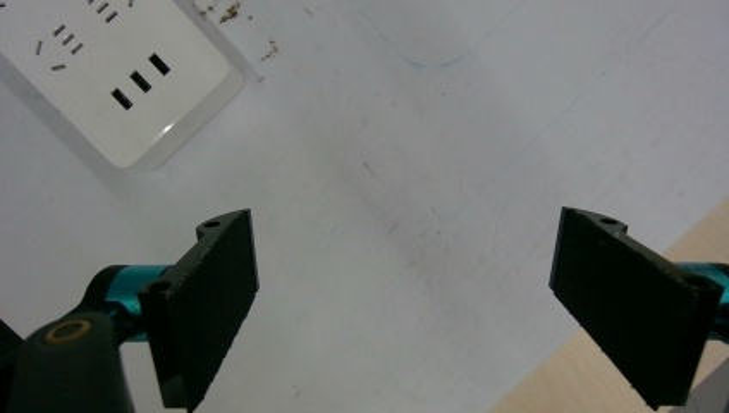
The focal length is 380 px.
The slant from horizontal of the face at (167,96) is 1 deg.
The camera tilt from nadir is 5 deg.
